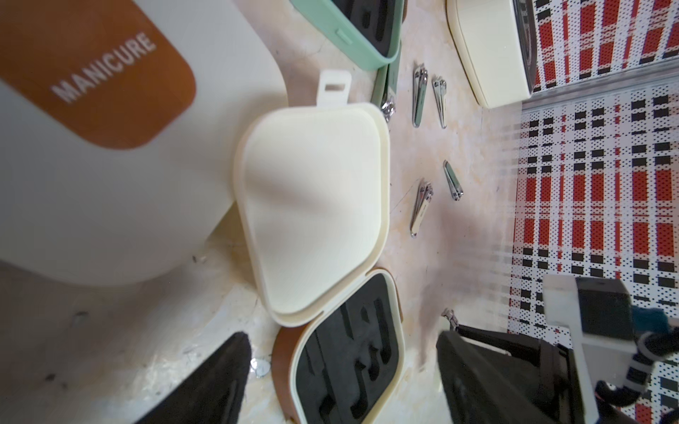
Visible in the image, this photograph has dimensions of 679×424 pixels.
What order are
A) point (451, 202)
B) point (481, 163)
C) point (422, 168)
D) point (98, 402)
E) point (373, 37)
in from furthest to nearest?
1. point (481, 163)
2. point (451, 202)
3. point (422, 168)
4. point (373, 37)
5. point (98, 402)

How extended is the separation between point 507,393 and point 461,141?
13.59 inches

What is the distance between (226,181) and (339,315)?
11.0 cm

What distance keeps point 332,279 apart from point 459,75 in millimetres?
341

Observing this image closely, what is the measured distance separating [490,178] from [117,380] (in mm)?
549

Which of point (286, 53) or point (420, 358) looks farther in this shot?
point (420, 358)

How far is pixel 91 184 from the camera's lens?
0.224ft

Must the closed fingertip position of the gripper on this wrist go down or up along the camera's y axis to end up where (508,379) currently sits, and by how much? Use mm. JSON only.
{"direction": "down", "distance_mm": 79}

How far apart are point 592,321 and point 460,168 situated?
0.738 feet

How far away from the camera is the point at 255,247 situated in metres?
0.101

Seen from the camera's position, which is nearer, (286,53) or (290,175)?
(290,175)

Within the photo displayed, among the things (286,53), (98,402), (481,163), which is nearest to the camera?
(98,402)

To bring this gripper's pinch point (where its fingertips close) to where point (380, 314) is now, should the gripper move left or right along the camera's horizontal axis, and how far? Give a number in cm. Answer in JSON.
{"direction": "right", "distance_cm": 3.2}

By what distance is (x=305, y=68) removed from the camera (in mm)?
149

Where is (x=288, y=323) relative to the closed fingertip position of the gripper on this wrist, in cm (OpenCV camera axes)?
(-2.7, 0.4, 2.6)

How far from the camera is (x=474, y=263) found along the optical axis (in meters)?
0.407

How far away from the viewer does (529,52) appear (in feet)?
1.064

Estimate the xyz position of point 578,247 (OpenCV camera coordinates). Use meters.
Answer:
(0.610, 0.092, 0.610)

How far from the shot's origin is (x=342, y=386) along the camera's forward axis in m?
0.165

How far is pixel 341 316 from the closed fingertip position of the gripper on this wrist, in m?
0.068

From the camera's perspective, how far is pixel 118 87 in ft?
0.234

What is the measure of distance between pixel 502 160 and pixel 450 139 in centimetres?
31.0

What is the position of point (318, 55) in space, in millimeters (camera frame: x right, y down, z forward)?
(-15, -95, 156)

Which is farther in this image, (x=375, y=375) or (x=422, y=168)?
(x=422, y=168)

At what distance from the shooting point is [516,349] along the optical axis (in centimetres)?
22.5

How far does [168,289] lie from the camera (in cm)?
10.3

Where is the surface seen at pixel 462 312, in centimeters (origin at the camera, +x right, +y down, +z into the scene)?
(18.7, 14.9, 36.8)
